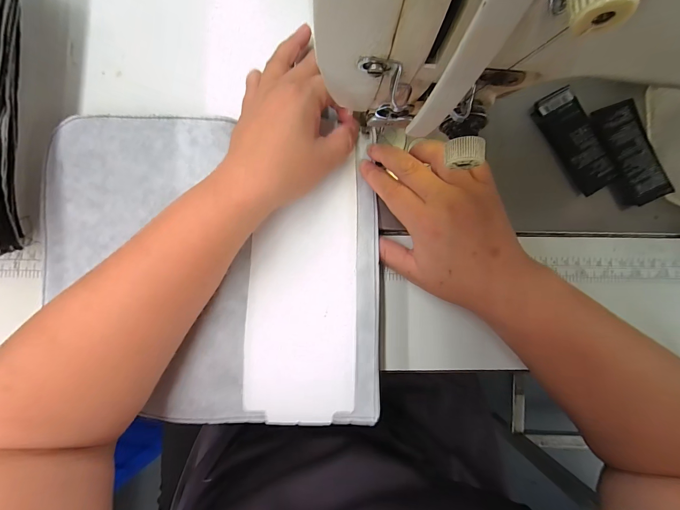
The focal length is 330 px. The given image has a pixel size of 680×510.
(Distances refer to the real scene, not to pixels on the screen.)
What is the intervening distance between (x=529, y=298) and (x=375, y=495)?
0.618 feet

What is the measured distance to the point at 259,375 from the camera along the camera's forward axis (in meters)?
0.25

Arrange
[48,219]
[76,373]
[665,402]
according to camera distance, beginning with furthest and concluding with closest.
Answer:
1. [48,219]
2. [665,402]
3. [76,373]

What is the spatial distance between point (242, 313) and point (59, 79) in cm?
26.2

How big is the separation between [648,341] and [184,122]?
395 mm

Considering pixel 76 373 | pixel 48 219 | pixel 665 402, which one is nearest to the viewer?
pixel 76 373

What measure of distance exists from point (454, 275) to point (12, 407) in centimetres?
27.4

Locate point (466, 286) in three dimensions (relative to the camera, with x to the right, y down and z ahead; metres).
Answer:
(0.092, 0.023, 0.239)

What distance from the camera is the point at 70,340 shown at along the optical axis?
0.19 m

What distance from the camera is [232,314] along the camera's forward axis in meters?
0.26

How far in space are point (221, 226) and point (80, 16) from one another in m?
0.26

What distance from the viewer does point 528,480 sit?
75.4cm

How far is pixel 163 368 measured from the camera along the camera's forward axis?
0.23 m

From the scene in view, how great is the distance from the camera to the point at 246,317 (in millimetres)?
256

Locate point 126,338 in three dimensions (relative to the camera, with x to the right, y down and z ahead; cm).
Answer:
(-13.1, 5.1, 20.0)

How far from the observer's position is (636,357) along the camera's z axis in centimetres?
23.4

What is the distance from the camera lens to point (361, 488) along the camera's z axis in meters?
0.26

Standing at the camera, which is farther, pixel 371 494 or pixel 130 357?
pixel 371 494

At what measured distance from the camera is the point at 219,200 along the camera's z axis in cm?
21.7

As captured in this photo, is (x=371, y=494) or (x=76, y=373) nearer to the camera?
(x=76, y=373)

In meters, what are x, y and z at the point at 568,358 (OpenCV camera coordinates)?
(0.167, 0.075, 0.239)

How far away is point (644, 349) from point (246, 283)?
0.977 ft

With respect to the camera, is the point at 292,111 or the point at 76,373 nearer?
the point at 76,373
